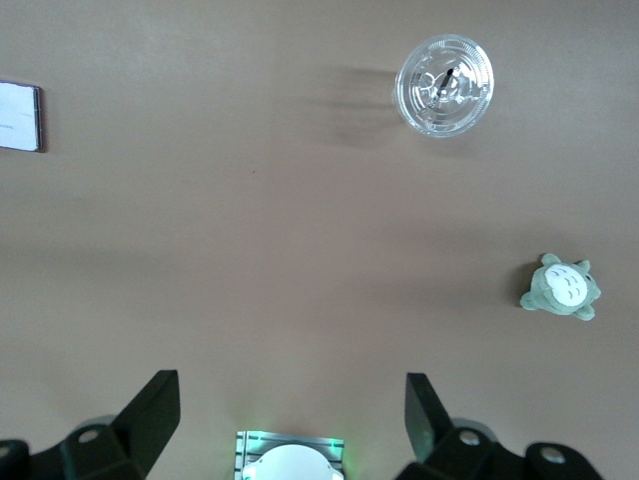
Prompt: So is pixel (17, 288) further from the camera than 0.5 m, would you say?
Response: Yes

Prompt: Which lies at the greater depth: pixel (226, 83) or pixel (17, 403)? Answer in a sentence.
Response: Of pixel (226, 83) and pixel (17, 403), the more distant from the viewpoint is pixel (17, 403).

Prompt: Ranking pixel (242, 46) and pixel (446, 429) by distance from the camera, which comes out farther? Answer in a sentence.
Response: Between pixel (242, 46) and pixel (446, 429), the more distant from the lens is pixel (242, 46).

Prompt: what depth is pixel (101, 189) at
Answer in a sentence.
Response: Measured from the camera, pixel (101, 189) is 0.562 m away.

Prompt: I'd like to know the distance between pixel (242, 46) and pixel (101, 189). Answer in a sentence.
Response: From pixel (242, 46) to pixel (101, 189) it is 0.288 m.

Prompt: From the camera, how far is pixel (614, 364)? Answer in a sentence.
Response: The distance from the camera to pixel (614, 364) is 0.659 m.

